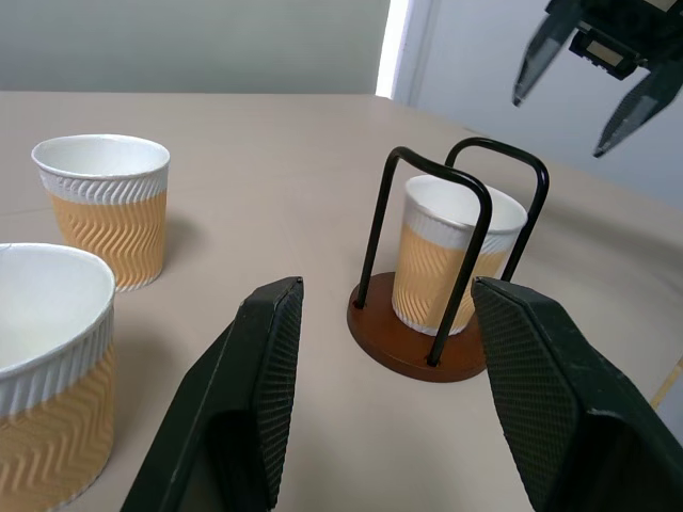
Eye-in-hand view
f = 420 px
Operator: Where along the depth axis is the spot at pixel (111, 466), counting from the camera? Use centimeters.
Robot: 18.2
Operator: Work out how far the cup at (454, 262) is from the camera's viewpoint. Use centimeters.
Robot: 23.4
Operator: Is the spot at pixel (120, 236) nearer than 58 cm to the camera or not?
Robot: Yes.
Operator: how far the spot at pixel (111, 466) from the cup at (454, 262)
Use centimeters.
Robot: 19.3
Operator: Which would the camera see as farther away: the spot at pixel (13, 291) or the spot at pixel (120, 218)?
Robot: spot at pixel (120, 218)
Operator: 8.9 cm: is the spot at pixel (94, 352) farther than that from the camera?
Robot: Yes.
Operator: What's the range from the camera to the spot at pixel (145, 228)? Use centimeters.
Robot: 25.6
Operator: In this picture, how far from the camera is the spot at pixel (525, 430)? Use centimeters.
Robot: 7.4
